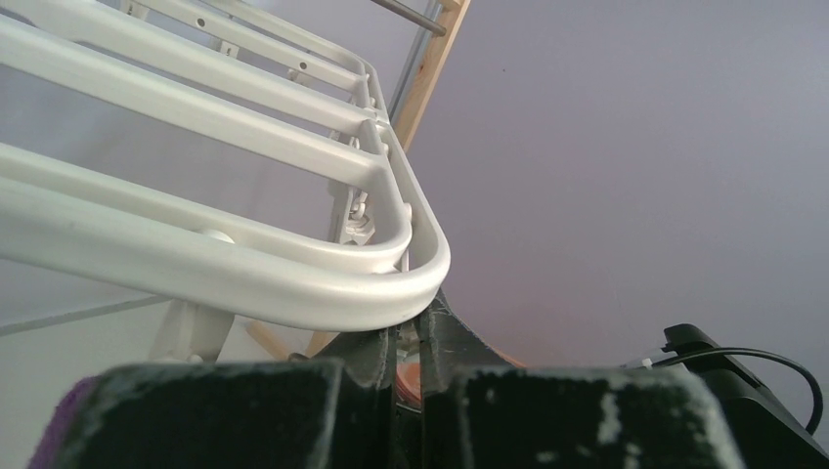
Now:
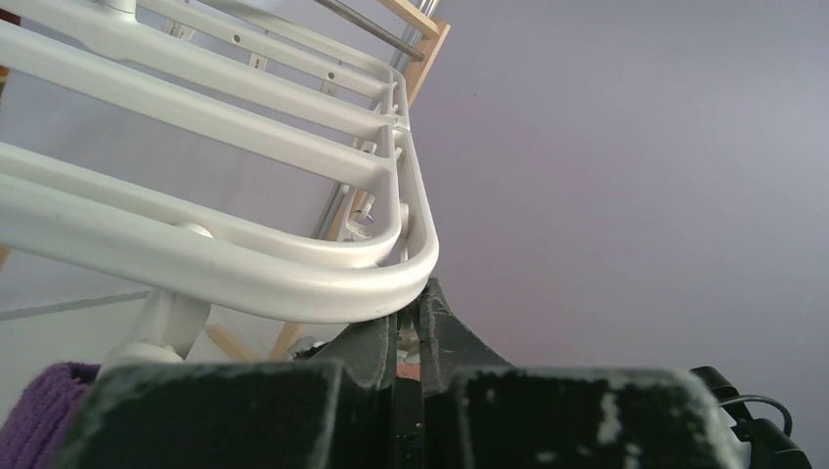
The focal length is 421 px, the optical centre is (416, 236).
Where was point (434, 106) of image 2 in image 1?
[461, 85]
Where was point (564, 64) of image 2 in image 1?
[600, 29]
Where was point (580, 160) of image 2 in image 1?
[622, 133]
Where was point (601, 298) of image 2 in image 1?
[650, 281]
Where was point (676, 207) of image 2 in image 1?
[734, 178]
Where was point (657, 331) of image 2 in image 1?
[715, 315]
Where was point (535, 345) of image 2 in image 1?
[579, 332]
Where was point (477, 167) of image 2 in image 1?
[509, 147]
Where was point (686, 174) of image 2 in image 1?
[746, 140]
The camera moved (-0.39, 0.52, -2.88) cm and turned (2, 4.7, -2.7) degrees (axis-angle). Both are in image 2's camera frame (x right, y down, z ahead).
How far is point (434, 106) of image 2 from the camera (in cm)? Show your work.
Same point in image 1: (461, 85)
Lens distortion: small
Corrected for the turn = (461, 85) rotated by (-2, -4.7, 2.7) degrees = (433, 104)
Disparity in y = 104 − 106 = -2 px, too small to triangulate
Depth ≈ 86.0 cm
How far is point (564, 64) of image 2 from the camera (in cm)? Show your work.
Same point in image 1: (600, 29)
Lens distortion: small
Corrected for the turn = (600, 29) rotated by (-2, -4.7, 2.7) degrees = (566, 61)
Disparity in y = 61 − 64 = -3 px, too small to triangulate
Depth ≈ 72.7 cm
